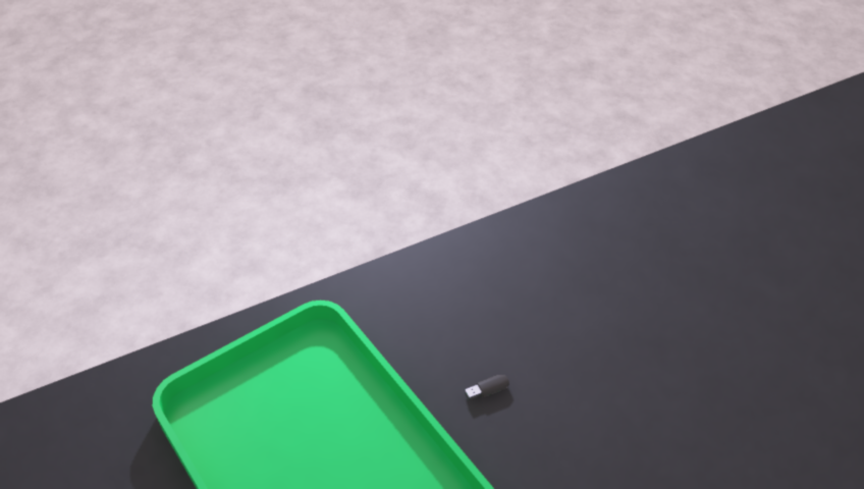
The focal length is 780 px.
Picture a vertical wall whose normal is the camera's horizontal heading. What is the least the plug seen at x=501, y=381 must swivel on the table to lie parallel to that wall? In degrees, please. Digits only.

25

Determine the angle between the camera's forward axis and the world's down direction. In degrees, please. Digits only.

42

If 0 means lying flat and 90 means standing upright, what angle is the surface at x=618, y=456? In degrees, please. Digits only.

0

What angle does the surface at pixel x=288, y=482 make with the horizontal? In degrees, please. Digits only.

0

